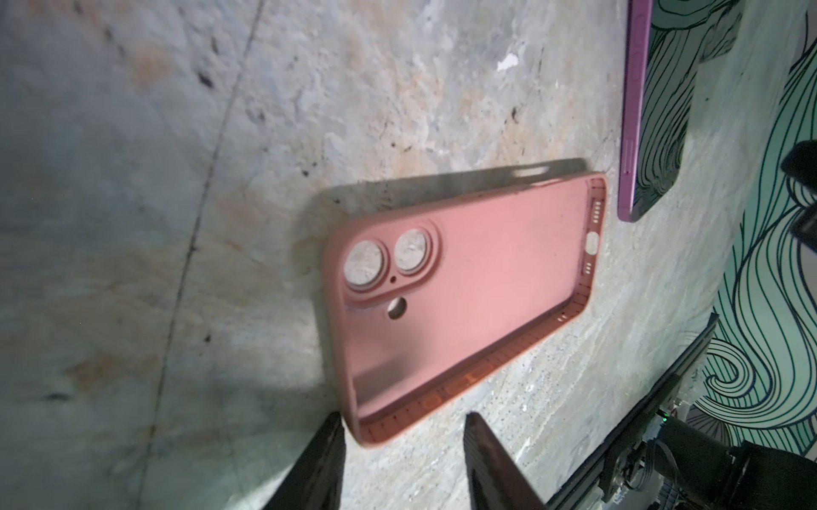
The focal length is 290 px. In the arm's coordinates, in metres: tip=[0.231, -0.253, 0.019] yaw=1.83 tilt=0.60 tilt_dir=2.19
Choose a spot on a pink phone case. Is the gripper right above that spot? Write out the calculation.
Pink phone case: at (498, 285)
Going straight down, the gripper lands at: (382, 405)
Offset right in the picture ~ 0.058 m
Offset up in the picture ~ 0.031 m
Picture right, in the arm's axes = (cos(yaw), sin(yaw)) = (cos(1.83), sin(1.83)) = (-0.256, 0.967)
Picture up, in the arm's axes = (-sin(yaw), cos(yaw)) = (-0.967, -0.256)
Move = offset right * picture right + offset up * picture up = 0.058 * (-0.256, 0.967) + 0.031 * (-0.967, -0.256) = (-0.045, 0.048) m
Target = tip + move = (0.231, -0.253) + (-0.045, 0.048) = (0.186, -0.205) m
Distance to move = sqrt((-0.045)**2 + 0.048**2) = 0.066 m
Lined up (within 0.02 m)? 0.066 >= 0.02, so no
